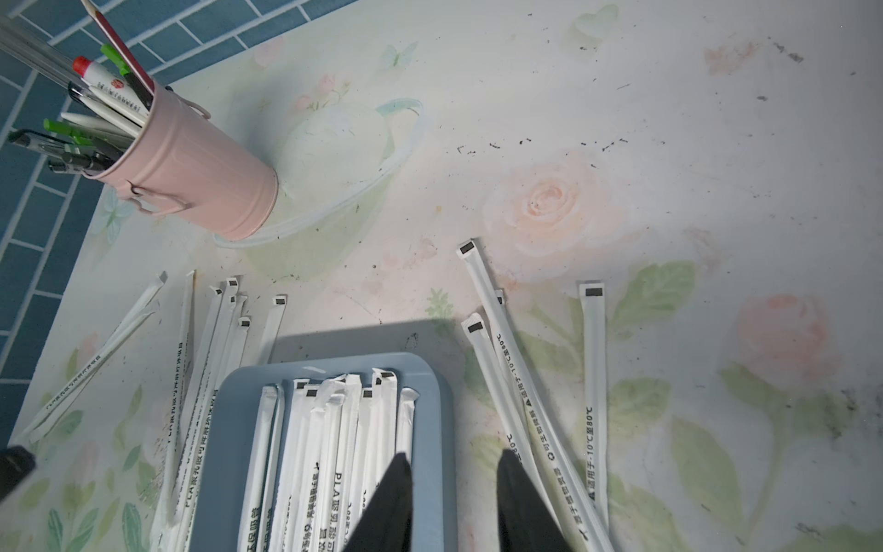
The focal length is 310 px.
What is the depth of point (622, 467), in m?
0.180
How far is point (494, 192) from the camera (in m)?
0.259
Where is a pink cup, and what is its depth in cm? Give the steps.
Pixel: (182, 167)
Edge pixels: (166, 214), (224, 134)
Span in the image = √((224 - 166)² + (214 - 134)²) = 99 px
Real span ≈ 8.9 cm
Depth = focal length × real span / span in the image = 310 × 8.9 / 99 = 27.9 cm
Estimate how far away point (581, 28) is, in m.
0.277
